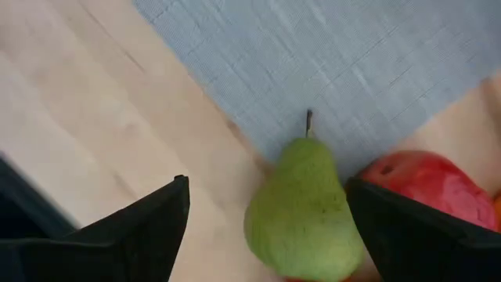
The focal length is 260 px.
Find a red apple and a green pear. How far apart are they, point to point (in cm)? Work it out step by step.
Red apple: at (415, 172), depth ≈ 16.0 cm
Green pear: at (303, 238), depth ≈ 14.0 cm
Difference in the image plane ≈ 8.3 cm
Depth difference = 16.0 − 14.0 = 2.0 cm
Total distance = √(difference in the image plane² + depth difference²) = √(8.3² + 2.0²) = 8.5 cm
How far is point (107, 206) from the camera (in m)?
0.201
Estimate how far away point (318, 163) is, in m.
0.159
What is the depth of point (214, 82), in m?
0.181
